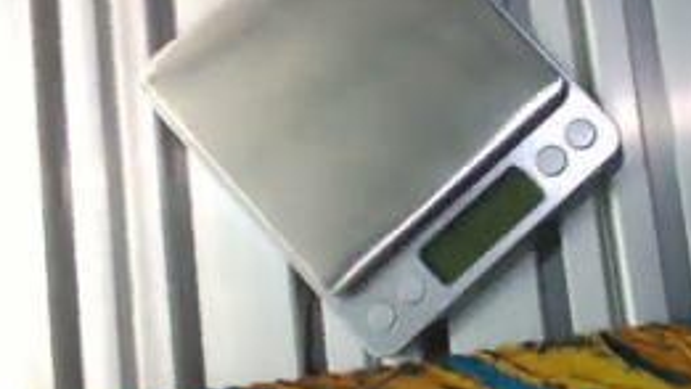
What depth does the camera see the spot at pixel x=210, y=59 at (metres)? 0.394 m
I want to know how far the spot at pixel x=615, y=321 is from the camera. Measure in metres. 0.362 m
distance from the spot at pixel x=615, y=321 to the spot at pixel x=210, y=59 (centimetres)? 15.2 cm
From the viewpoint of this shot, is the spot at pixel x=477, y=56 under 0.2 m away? no
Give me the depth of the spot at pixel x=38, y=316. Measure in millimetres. 408 mm
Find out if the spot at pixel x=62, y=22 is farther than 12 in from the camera yes
